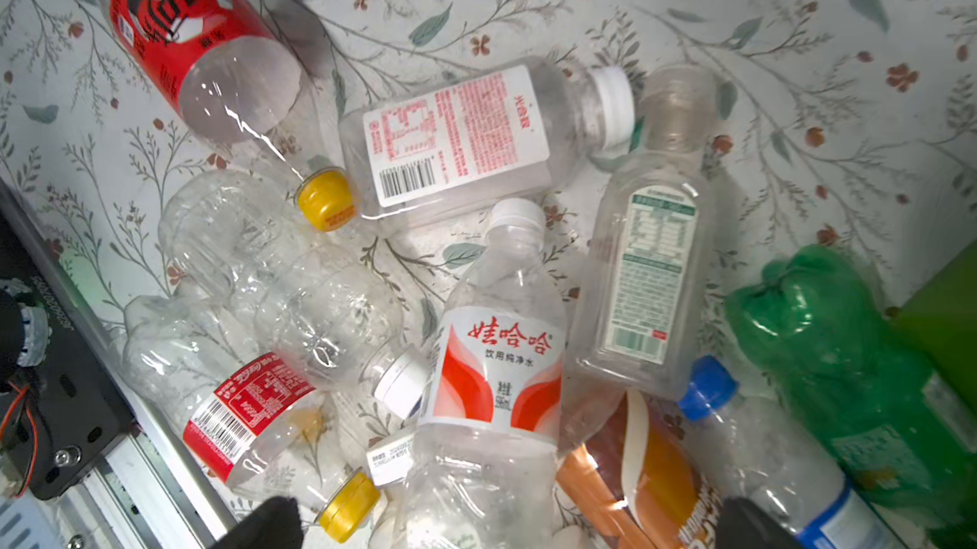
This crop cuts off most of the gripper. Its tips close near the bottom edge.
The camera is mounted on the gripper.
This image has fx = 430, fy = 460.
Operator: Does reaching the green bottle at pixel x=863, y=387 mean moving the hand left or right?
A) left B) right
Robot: B
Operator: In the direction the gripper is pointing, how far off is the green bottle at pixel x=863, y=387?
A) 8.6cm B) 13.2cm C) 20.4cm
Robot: A
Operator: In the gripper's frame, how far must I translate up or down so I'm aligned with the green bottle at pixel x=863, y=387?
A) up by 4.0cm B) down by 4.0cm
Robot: B
